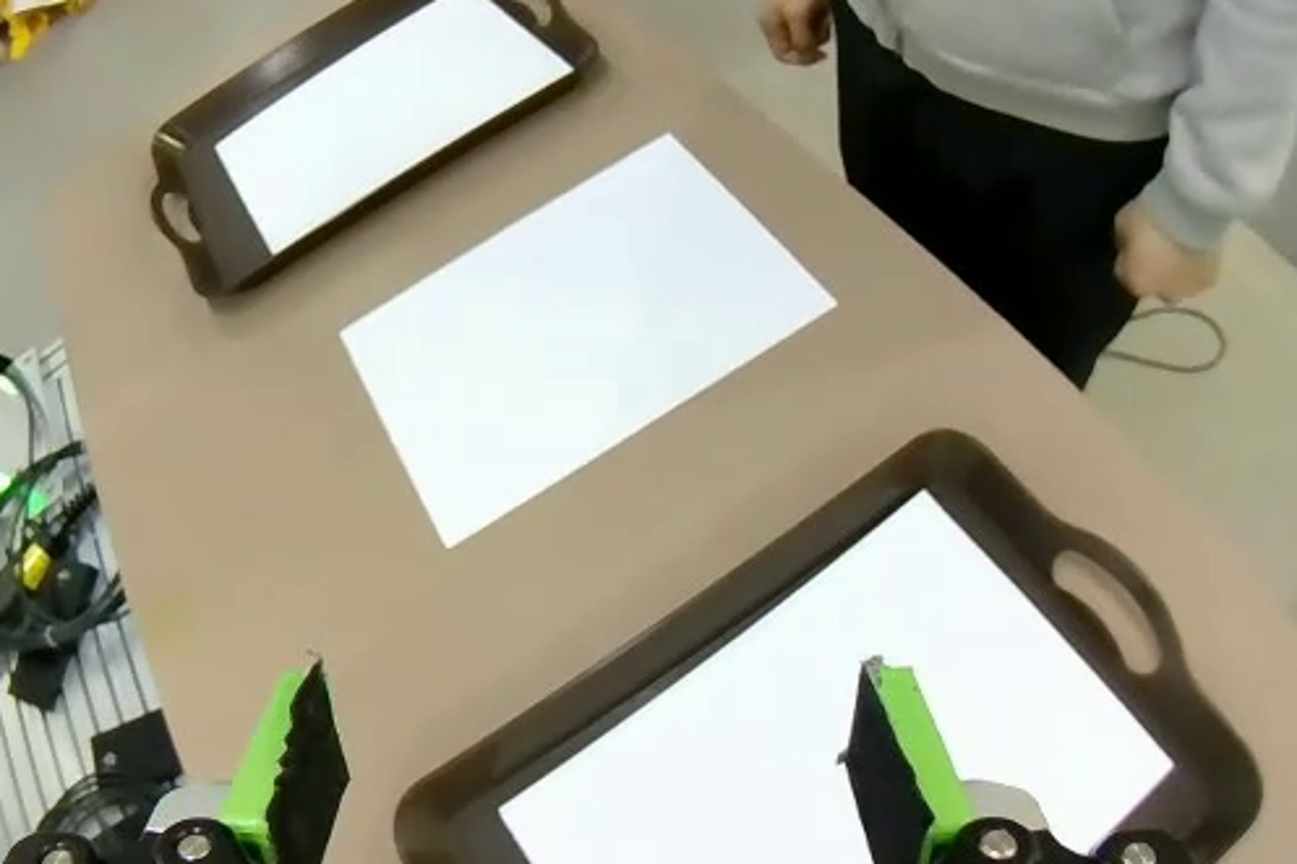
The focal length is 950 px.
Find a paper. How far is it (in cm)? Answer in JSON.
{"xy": [643, 288], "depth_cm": 64.3}
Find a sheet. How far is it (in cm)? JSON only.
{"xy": [457, 66], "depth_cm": 80.9}
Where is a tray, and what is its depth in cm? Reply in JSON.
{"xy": [225, 251], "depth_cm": 77.0}
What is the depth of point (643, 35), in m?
0.78
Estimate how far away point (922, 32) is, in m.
0.63
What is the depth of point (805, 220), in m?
0.64
